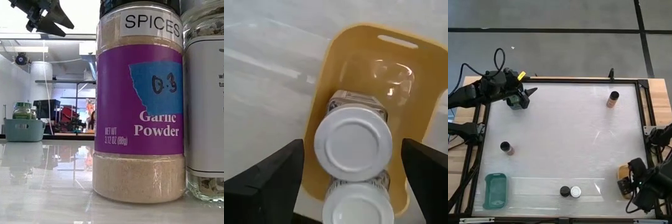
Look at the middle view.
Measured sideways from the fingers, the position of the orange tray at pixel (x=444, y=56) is three inches to the right.
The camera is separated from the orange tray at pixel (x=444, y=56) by six inches.
